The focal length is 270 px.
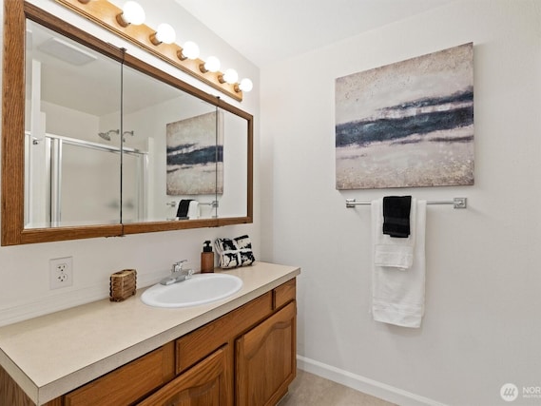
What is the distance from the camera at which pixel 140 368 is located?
83cm

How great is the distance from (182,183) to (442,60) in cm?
160

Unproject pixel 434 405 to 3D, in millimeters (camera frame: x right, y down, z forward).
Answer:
(941, 1155, 1491)

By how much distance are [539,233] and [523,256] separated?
13cm

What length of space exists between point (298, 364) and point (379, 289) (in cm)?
90

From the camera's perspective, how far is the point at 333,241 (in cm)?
185

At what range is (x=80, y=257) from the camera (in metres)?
1.13

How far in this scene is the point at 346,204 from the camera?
1.79 metres

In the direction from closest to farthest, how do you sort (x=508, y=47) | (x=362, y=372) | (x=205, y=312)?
(x=205, y=312) < (x=508, y=47) < (x=362, y=372)

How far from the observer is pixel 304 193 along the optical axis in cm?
197

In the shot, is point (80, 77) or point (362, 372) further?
point (362, 372)

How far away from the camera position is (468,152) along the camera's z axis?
54.7 inches

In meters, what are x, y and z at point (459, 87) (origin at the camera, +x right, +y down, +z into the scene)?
(1.03, -0.62, 1.41)

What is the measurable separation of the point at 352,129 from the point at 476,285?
44.9 inches

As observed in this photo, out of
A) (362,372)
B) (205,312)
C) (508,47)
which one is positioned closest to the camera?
(205,312)

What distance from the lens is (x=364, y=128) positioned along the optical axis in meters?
1.69

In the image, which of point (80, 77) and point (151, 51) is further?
point (151, 51)

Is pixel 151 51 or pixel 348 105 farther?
pixel 348 105

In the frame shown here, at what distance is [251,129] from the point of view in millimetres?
1967

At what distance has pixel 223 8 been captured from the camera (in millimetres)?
1568

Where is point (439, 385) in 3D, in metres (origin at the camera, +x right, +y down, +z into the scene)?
(0.97, 1.04, 1.49)

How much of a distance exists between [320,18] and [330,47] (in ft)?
0.90

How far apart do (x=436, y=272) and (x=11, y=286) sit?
192 cm
